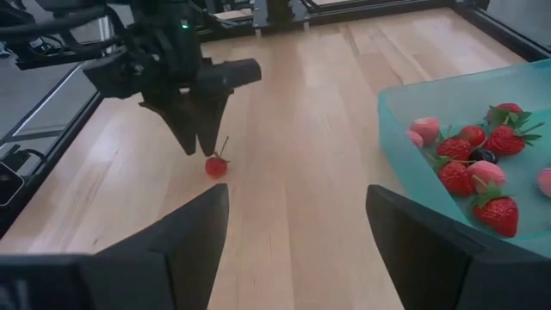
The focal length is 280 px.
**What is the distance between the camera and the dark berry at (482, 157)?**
0.280 m

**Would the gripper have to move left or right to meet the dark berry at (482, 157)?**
right

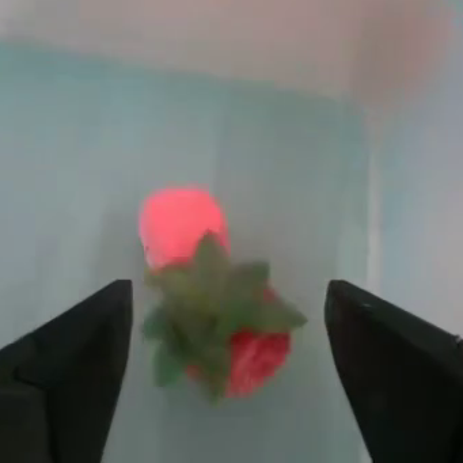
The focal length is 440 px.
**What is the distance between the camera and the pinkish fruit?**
0.129 m

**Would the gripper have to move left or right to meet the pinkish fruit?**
left

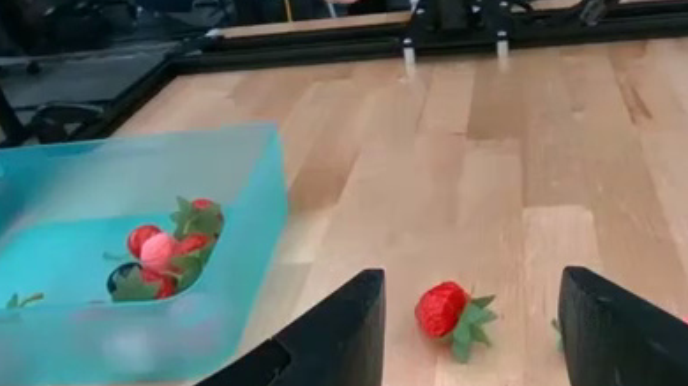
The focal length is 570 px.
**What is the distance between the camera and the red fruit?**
0.306 m

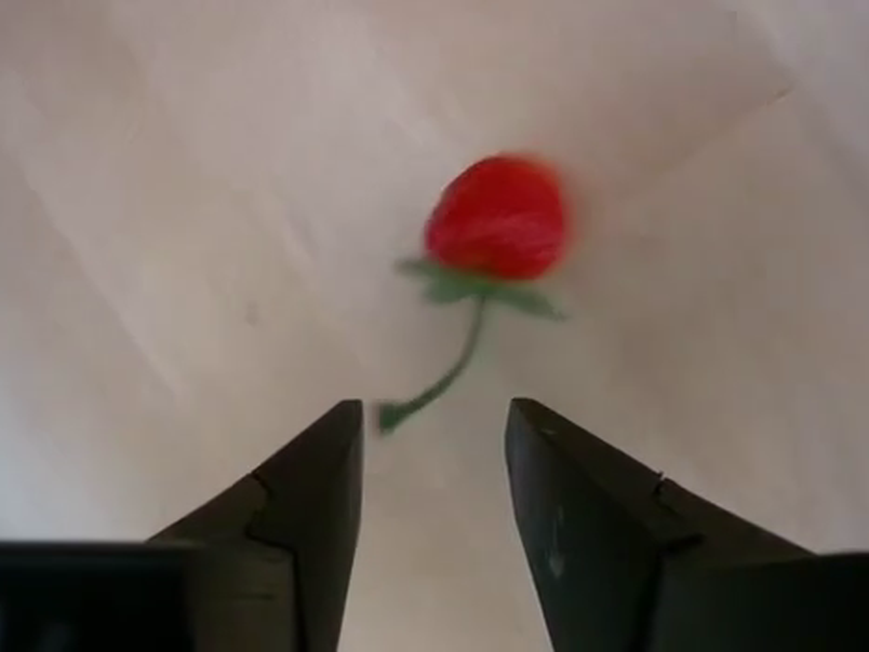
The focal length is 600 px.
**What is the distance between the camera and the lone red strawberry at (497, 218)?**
0.102 m

